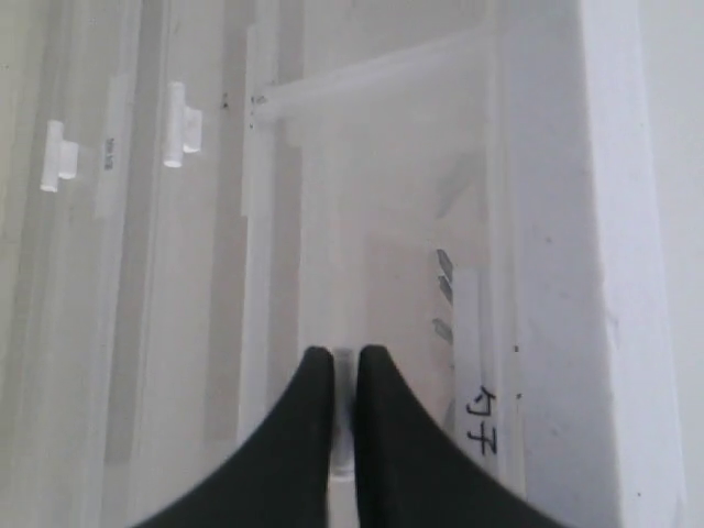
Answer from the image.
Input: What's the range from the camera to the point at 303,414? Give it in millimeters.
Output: 87 mm from the camera.
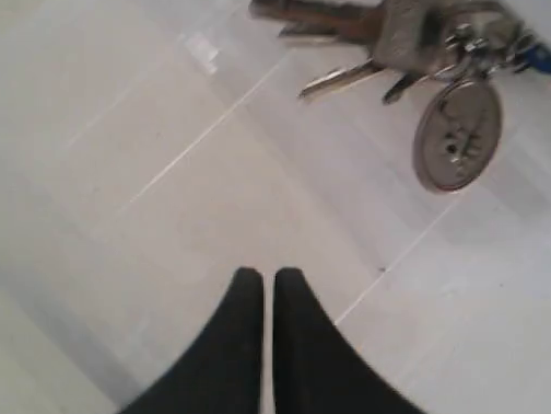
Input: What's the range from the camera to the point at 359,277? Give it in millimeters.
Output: 318 mm from the camera.
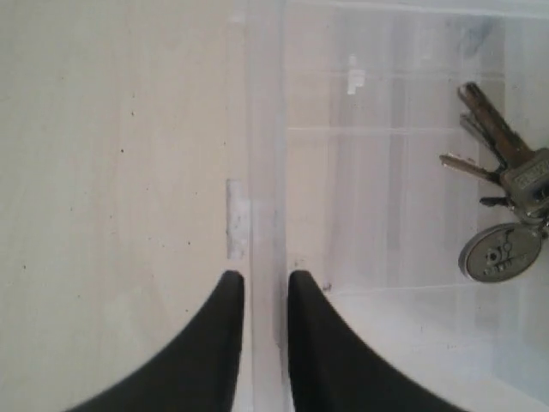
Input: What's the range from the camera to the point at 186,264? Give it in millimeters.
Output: 300 mm from the camera.
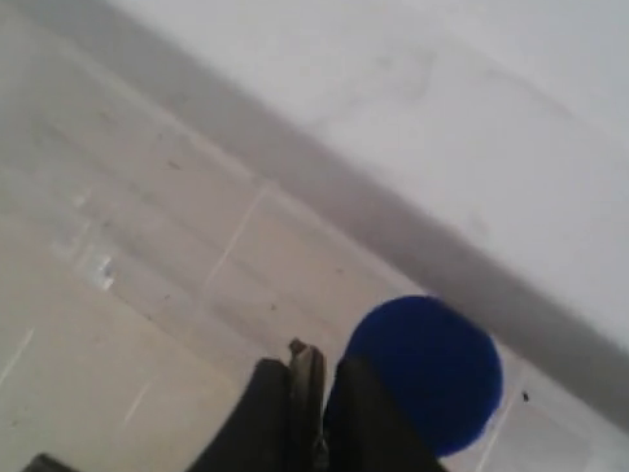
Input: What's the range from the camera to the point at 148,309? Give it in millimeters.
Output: 282 mm from the camera.
